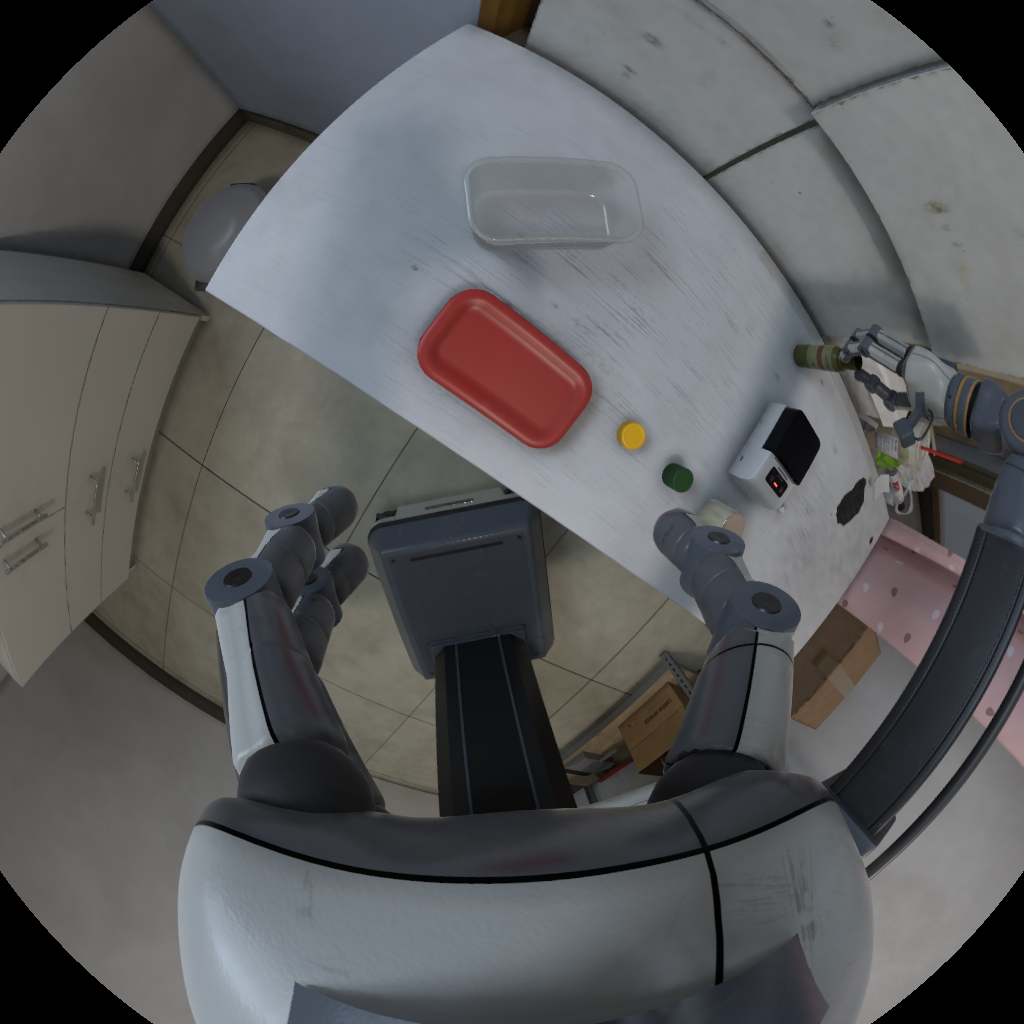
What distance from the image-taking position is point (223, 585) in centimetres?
6.3

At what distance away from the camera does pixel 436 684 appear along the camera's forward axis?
936 mm

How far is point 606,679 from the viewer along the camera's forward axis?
1.601m

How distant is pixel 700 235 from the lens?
0.322 meters

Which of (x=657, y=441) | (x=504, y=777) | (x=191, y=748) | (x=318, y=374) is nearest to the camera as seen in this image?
(x=657, y=441)

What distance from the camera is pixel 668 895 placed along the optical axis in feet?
0.055

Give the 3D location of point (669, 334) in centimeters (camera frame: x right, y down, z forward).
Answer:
(17.6, -19.8, 36.4)

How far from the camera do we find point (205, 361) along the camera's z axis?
863 mm

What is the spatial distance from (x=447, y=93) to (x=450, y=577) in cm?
98.9

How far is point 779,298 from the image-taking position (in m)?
0.361

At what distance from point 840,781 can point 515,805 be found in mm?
578

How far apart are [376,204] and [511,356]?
217mm

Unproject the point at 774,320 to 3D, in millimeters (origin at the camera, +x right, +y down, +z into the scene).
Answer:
(350, -256, 372)

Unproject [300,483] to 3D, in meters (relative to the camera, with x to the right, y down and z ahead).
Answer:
(-0.674, -0.091, 1.070)

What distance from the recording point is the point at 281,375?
942 millimetres

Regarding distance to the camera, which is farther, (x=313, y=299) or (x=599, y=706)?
(x=599, y=706)

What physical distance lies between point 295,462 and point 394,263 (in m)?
0.942

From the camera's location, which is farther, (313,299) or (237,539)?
(237,539)

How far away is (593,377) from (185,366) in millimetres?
1304

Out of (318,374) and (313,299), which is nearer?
(313,299)

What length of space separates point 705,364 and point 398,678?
150.9cm

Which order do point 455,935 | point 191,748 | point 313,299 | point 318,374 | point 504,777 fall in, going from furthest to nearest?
point 191,748 > point 318,374 > point 504,777 > point 313,299 > point 455,935

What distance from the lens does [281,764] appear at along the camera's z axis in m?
0.032
